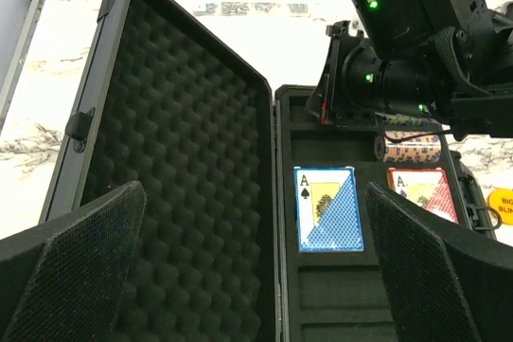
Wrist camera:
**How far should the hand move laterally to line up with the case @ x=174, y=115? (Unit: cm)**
left 8.2

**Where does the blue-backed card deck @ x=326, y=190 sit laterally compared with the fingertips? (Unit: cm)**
right 6.6

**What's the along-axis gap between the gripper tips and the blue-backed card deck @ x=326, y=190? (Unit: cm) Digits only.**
13.4

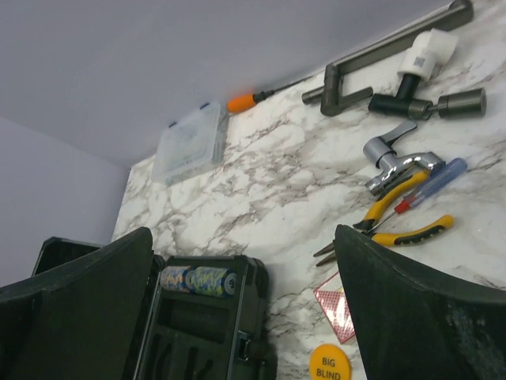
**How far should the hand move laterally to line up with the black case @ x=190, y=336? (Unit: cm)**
left 8.1

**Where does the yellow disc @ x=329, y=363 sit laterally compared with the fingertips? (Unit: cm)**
right 8.7

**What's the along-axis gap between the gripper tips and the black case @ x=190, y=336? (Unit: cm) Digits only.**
3.9

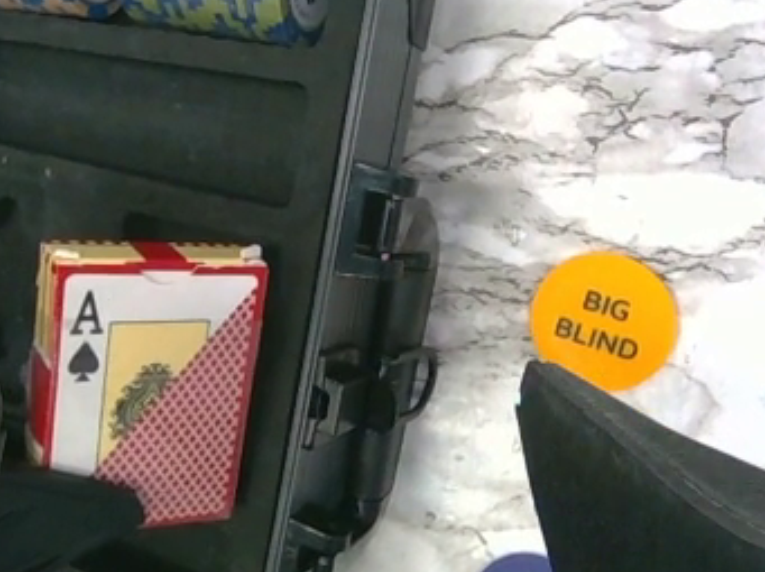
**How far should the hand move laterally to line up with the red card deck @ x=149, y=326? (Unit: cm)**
left 3.7

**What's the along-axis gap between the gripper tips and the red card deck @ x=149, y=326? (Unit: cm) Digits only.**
7.5

